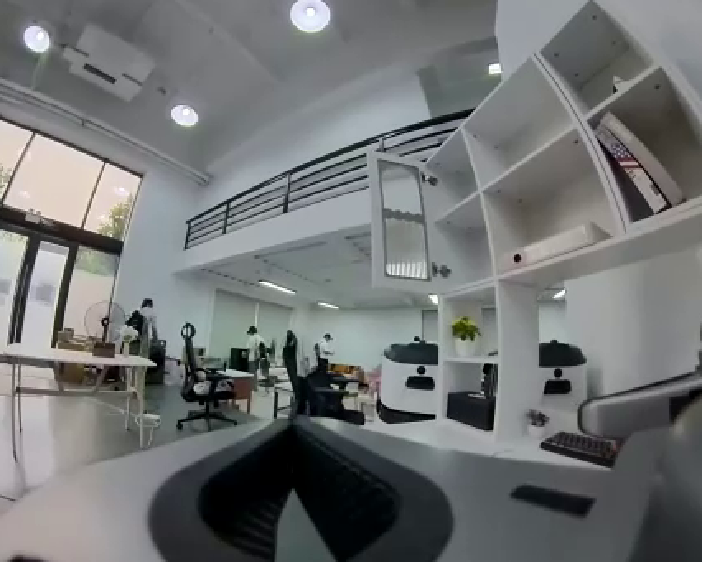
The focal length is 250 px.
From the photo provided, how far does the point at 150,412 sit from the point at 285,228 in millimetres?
2992

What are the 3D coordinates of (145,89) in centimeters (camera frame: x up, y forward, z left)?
(366.3, 295.0, 345.0)

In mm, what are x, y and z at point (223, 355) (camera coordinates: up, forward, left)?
(-1762, 5172, 2961)

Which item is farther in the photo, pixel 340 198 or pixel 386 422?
pixel 340 198

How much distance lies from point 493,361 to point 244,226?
3.902 metres

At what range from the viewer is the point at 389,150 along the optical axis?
3.129m

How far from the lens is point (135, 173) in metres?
3.766

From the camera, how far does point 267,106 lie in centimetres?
397.3

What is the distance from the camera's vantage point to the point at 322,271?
5.034m

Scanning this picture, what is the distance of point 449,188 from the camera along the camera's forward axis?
1.216 metres

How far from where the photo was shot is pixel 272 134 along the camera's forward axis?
4214 millimetres

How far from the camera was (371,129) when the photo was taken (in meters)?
3.351

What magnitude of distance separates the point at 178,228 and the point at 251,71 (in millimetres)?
3452

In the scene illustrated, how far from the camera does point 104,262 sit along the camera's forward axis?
125.10 inches

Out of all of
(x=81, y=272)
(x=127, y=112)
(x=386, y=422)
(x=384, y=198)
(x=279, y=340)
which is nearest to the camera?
(x=384, y=198)

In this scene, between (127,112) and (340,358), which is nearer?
(127,112)

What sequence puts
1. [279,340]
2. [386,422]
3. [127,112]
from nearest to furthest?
[386,422] → [127,112] → [279,340]

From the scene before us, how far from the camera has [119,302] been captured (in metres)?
3.282

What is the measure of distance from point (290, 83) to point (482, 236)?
4361 mm

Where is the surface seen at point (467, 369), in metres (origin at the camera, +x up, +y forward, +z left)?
(-0.358, 0.999, -0.495)

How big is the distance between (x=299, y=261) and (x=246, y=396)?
2.534m

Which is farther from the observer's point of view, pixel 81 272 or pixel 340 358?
pixel 340 358

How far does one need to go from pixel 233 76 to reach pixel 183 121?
1.312 m
